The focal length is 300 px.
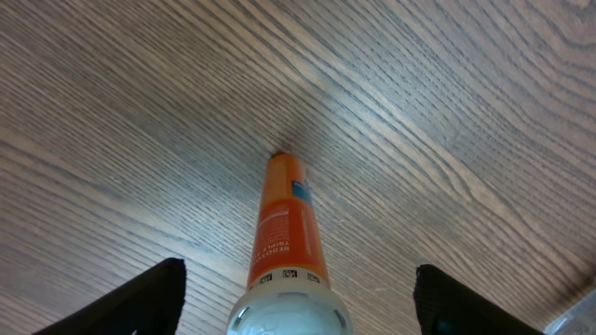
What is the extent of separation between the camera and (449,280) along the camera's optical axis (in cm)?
7.9

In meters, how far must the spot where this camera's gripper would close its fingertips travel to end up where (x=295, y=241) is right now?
0.017

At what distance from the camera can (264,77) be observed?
0.616ft

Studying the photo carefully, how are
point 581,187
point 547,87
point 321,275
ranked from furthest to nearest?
point 581,187 → point 547,87 → point 321,275

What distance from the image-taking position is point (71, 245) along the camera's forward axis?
0.218 meters

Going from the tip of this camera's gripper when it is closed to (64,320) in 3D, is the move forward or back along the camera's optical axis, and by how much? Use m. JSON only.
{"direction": "back", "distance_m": 0.038}

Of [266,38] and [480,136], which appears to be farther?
[480,136]

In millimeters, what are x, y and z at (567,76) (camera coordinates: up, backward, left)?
(60, -196, -176)

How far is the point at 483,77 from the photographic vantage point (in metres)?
0.194

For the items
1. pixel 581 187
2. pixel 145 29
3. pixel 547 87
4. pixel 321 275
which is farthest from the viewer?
pixel 581 187

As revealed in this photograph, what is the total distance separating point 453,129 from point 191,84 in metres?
0.174

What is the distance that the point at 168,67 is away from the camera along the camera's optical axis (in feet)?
0.602

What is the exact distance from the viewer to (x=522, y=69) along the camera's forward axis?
19.3cm

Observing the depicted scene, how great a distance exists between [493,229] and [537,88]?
105mm

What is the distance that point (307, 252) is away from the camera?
0.106 metres

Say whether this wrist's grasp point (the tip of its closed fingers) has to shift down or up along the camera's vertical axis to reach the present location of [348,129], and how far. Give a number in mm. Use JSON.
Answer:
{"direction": "up", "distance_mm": 59}

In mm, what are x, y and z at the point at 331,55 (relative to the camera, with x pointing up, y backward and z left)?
(69, -185, -19)

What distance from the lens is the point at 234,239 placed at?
0.729 ft

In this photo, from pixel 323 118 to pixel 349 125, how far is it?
1.8 centimetres

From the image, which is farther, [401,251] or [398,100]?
[401,251]

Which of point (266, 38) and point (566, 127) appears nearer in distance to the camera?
point (266, 38)

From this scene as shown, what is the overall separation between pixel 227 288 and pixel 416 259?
14.9 cm

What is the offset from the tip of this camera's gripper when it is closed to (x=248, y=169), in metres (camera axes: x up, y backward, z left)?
(0.033, -0.111, 0.034)

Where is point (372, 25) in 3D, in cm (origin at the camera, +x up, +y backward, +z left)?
(8.6, -18.1, -4.4)

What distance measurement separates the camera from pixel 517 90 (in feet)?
0.648

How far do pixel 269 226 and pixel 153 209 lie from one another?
0.415 ft

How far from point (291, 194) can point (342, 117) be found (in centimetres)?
7.5
